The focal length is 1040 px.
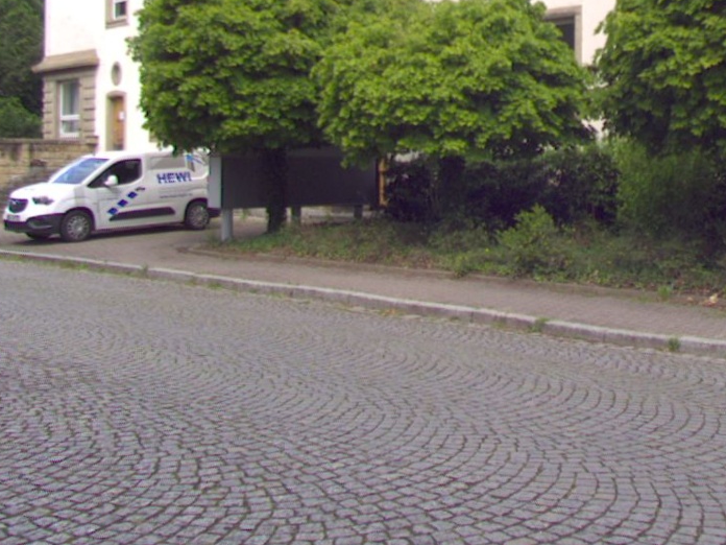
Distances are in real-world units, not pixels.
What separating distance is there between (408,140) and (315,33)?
13.3 feet

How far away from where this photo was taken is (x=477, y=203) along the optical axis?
62.4 ft

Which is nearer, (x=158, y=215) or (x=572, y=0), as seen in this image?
(x=572, y=0)

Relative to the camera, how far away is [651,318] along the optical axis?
416 inches

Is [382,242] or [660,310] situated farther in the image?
[382,242]

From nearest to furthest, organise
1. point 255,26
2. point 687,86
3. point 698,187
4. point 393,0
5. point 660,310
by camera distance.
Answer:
1. point 687,86
2. point 660,310
3. point 698,187
4. point 255,26
5. point 393,0

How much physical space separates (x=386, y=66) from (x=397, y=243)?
2.94m

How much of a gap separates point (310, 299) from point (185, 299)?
157cm

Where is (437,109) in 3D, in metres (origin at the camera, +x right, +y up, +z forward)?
(1.00, 2.10, 13.73)

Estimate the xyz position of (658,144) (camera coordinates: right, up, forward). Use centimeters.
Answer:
(347, 143, 1185)

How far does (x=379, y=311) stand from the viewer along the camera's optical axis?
12653mm

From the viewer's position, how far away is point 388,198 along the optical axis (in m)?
21.6

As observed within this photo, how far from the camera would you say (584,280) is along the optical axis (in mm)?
12500

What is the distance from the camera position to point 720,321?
10.2m

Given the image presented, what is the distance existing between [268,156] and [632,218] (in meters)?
7.60

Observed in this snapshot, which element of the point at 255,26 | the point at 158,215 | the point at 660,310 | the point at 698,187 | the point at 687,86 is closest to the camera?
the point at 687,86

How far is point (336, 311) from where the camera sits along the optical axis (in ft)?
41.4

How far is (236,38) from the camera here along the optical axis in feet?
54.4

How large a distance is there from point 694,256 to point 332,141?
24.1ft

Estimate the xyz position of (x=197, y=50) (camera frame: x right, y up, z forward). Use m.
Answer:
(-2.62, 3.46, 16.87)

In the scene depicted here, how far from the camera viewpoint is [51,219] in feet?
70.9

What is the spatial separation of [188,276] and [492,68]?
18.8 feet

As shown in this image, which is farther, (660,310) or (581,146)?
(581,146)
